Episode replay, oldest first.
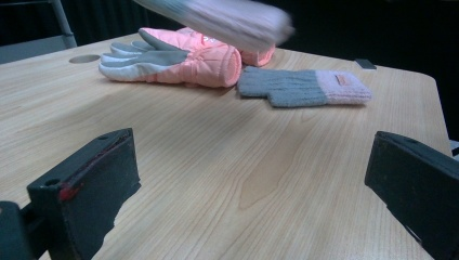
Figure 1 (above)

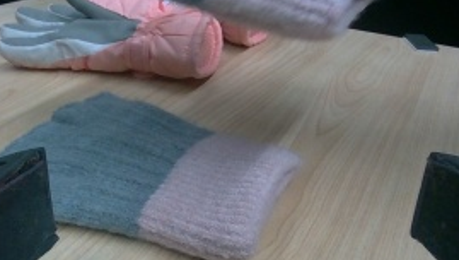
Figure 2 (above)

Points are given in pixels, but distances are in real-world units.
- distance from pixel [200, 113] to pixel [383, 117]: 13 cm.
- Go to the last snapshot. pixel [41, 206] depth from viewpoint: 8 cm.
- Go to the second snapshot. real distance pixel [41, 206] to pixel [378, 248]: 15 cm.
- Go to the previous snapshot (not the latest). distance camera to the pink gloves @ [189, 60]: 30 cm.
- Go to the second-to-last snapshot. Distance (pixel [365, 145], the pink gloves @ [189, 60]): 22 cm.
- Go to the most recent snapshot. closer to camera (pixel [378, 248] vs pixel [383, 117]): Pixel [378, 248].
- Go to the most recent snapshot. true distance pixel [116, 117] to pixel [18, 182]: 16 cm.
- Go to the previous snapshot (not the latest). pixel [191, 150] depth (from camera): 20 cm.
